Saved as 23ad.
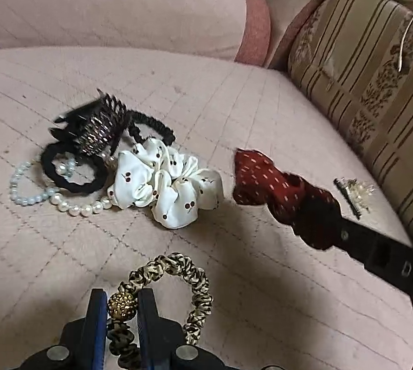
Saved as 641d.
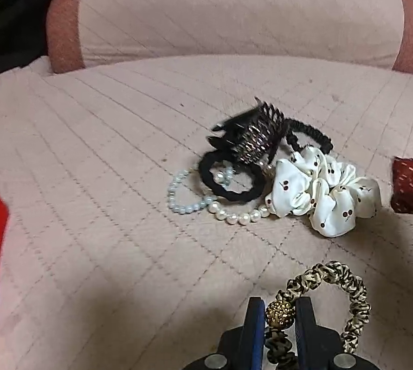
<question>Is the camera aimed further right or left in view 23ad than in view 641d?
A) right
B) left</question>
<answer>A</answer>
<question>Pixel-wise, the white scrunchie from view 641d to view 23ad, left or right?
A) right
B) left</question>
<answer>B</answer>
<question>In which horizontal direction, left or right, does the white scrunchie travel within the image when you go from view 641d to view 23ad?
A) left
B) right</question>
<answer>A</answer>
